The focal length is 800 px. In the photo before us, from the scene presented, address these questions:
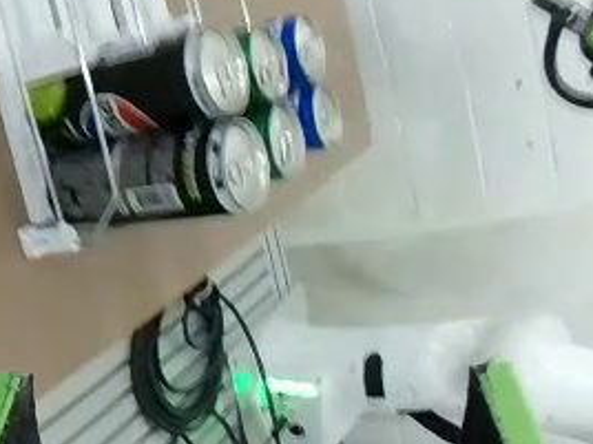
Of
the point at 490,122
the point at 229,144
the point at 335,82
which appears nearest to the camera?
the point at 229,144

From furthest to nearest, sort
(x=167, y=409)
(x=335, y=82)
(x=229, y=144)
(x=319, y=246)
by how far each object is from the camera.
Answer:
1. (x=319, y=246)
2. (x=335, y=82)
3. (x=167, y=409)
4. (x=229, y=144)

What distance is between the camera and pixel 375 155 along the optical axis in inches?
84.53

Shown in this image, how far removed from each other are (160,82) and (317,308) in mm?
1940

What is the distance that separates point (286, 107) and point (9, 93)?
0.183 meters

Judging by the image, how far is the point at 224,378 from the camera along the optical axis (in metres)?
0.967

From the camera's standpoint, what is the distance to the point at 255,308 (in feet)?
3.467

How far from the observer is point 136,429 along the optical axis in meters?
0.821

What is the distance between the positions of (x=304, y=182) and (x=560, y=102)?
1201 mm

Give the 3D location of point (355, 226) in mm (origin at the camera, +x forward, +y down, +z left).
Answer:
(2223, 14, -164)

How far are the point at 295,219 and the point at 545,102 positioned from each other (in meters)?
0.784

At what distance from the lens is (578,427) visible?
33.16 inches

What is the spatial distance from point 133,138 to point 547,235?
66.66 inches

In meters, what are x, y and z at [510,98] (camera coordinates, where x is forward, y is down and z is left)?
(1.931, -0.292, -0.535)

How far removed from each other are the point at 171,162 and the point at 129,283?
0.172 meters

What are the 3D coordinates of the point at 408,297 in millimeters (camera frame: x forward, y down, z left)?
(2207, 209, -312)

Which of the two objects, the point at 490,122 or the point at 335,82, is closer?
the point at 335,82

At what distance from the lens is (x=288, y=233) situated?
2.309 meters

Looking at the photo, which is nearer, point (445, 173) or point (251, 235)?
point (251, 235)

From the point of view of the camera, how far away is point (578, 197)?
75.67 inches

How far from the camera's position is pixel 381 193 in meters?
2.163

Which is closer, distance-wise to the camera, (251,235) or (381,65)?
(251,235)

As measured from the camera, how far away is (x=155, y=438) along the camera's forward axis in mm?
848
